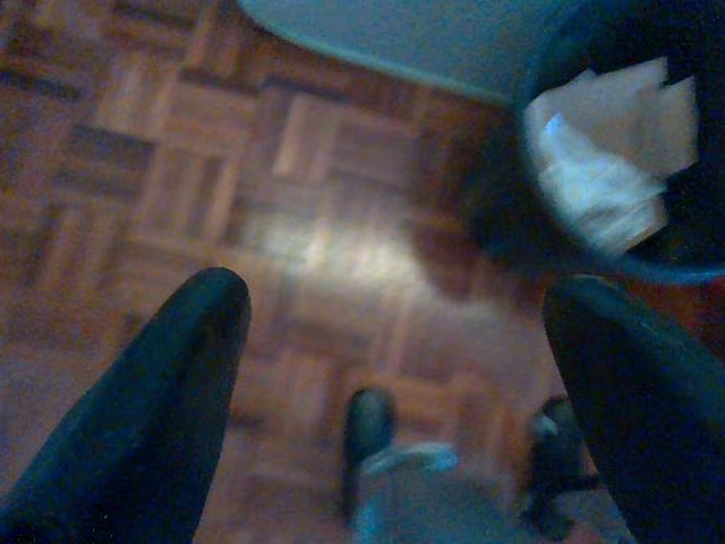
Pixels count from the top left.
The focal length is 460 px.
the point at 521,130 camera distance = 41 cm
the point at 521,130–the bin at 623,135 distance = 19 cm
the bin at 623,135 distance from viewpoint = 52 cm
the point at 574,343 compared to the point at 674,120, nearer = the point at 574,343
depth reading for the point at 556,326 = 10 cm
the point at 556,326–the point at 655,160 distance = 53 cm
